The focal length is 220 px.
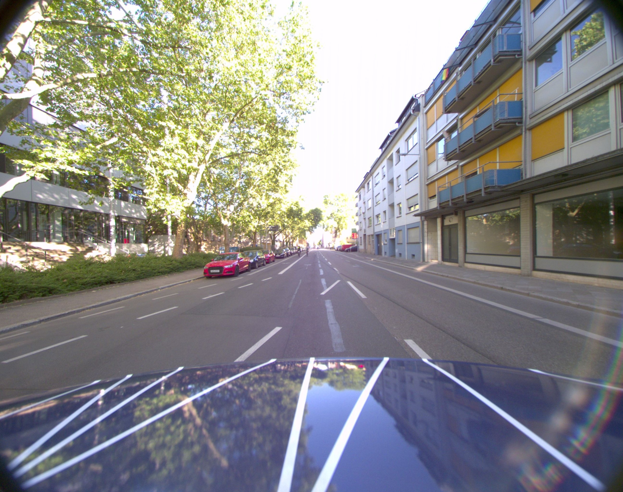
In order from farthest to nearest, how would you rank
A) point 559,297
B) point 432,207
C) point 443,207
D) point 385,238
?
point 385,238
point 432,207
point 443,207
point 559,297

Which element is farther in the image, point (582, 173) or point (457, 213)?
point (457, 213)

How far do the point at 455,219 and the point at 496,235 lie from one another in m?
2.26

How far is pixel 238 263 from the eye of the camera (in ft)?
43.1

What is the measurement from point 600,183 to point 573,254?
358 inches

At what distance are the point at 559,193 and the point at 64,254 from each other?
2564 cm

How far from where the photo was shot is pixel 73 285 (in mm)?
8072

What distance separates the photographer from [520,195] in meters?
9.08

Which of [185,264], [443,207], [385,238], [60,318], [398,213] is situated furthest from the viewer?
[385,238]

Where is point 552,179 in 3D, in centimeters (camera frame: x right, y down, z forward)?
(770, -222, 703)

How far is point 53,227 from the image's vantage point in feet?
62.3

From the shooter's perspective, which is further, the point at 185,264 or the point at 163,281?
the point at 185,264

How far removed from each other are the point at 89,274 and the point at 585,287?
18131 millimetres

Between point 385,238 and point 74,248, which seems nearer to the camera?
point 74,248

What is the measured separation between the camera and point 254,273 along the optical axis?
14.6 metres

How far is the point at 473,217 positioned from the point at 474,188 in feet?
9.44

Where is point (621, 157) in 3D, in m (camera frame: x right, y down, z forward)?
(7.75, -2.28, 5.49)

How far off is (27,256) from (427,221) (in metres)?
24.4

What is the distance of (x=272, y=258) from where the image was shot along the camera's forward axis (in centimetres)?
2376

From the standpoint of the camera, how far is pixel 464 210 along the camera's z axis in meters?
12.6

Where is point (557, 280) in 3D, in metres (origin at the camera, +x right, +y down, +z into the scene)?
(8.88, 1.15, 7.95)

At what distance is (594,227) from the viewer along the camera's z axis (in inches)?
499

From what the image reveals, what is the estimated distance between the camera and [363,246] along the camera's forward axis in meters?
40.7
